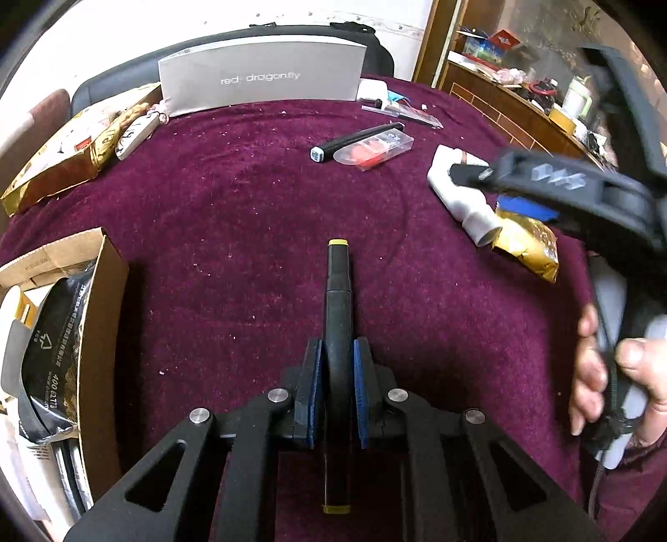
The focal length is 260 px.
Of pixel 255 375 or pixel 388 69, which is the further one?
pixel 388 69

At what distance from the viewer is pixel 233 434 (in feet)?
0.199

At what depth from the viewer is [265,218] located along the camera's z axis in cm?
17.0

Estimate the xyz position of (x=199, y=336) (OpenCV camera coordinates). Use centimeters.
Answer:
(-7.2, 2.9, 12.1)

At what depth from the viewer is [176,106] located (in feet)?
0.788

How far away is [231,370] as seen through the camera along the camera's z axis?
115mm

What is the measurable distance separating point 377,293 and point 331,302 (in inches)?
1.30

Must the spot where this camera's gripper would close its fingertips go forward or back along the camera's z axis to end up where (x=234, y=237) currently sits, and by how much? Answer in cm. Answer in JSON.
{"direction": "forward", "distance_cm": 2.7}

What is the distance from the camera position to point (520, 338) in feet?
0.474

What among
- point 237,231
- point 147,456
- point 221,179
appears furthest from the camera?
point 221,179

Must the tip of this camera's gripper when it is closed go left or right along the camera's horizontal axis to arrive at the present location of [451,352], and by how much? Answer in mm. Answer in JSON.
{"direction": "right", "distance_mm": 68}

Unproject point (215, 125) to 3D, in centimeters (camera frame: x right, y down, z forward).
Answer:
(-14.5, -18.9, 24.2)

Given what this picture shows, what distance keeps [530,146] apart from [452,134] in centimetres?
66.3

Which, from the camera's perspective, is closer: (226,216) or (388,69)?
(226,216)

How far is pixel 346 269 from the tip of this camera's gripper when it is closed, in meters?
0.044

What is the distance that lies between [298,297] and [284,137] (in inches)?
7.37

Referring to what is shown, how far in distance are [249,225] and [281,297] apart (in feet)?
0.198

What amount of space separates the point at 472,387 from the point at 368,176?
18.5 centimetres

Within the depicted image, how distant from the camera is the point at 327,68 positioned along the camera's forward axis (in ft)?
0.851

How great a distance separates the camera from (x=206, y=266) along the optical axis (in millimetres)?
143

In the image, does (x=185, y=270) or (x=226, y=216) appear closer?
(x=185, y=270)

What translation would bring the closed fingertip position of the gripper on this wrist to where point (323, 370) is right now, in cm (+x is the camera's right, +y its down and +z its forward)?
(-0.5, 0.3, -2.5)

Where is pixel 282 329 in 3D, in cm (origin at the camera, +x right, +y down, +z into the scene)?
(-2.7, 2.5, 13.0)

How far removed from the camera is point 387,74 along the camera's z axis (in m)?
1.048

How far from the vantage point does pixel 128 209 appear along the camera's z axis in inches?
6.31

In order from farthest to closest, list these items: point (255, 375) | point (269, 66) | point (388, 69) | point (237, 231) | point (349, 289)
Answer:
1. point (388, 69)
2. point (269, 66)
3. point (237, 231)
4. point (349, 289)
5. point (255, 375)

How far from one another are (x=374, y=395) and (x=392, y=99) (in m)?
0.398
